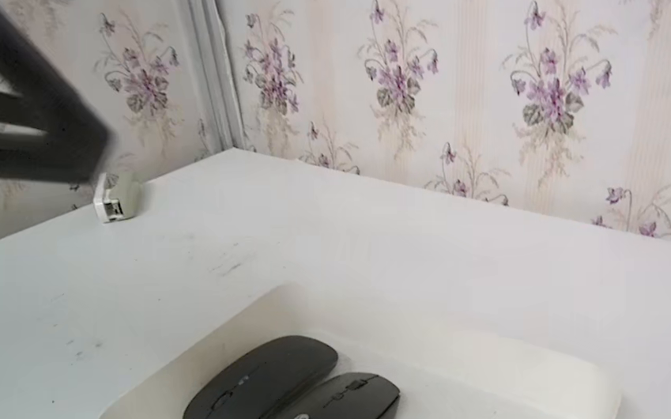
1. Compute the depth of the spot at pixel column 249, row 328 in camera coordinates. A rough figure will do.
0.42 metres
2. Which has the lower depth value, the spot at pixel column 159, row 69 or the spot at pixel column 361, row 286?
the spot at pixel column 361, row 286
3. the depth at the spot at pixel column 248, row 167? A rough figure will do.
0.85 metres
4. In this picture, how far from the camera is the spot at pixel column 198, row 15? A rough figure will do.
0.89 metres
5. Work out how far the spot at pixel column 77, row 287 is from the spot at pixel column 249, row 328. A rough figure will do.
0.24 metres
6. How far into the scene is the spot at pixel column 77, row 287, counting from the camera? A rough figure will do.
0.57 metres
